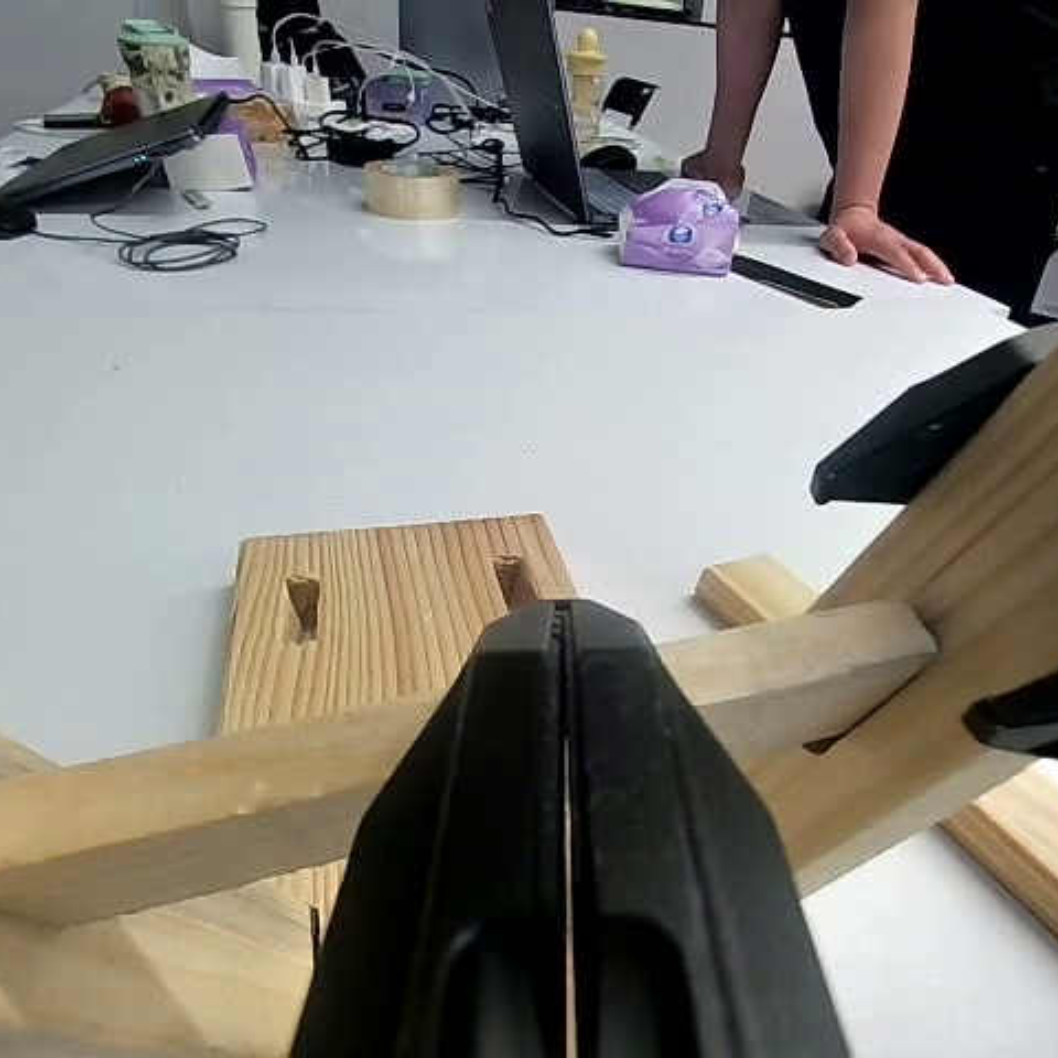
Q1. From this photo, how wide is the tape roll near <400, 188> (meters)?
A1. 0.057 meters

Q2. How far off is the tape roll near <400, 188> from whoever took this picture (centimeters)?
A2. 68.5 centimeters

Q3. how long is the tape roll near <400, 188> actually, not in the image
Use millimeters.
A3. 95 millimeters

